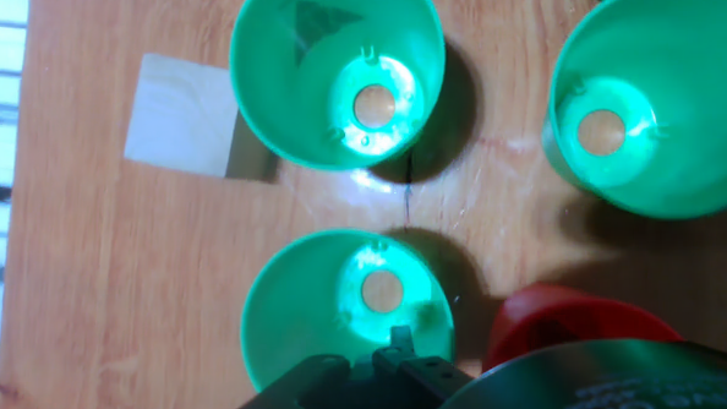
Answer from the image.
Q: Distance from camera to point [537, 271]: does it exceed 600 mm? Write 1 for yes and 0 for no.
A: 0
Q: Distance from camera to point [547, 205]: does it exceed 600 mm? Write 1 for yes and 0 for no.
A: 0
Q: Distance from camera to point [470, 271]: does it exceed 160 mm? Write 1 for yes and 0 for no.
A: 1
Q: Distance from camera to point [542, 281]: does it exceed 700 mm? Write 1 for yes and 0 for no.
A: 0
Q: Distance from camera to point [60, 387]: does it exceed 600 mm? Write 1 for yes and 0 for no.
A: 0
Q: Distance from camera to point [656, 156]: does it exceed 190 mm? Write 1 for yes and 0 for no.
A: 1
